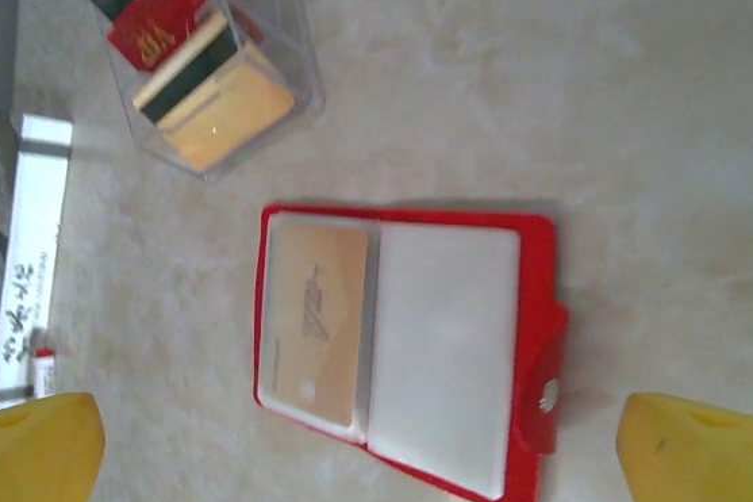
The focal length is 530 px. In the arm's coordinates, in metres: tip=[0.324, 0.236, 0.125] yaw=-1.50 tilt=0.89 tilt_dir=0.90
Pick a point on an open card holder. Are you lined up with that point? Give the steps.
Open card holder: at (534, 294)
Spot straight below the gripper: (587, 349)
Offset right in the picture ~ -0.016 m
Offset up in the picture ~ 0.018 m
Picture right, in the arm's axes = (cos(yaw), sin(yaw)) = (cos(-1.50), sin(-1.50)) = (0.071, -0.997)
Picture up, in the arm's axes = (-sin(yaw), cos(yaw)) = (0.997, 0.071)
Move = offset right * picture right + offset up * picture up = -0.016 * (0.071, -0.997) + 0.018 * (0.997, 0.071) = (0.017, 0.017) m
New position = tip + move = (0.324, 0.236) + (0.017, 0.017) = (0.341, 0.253) m
Distance to move = sqrt(0.017**2 + 0.017**2) = 0.024 m
Lined up (within 0.02 m)? 0.024 >= 0.02, so no
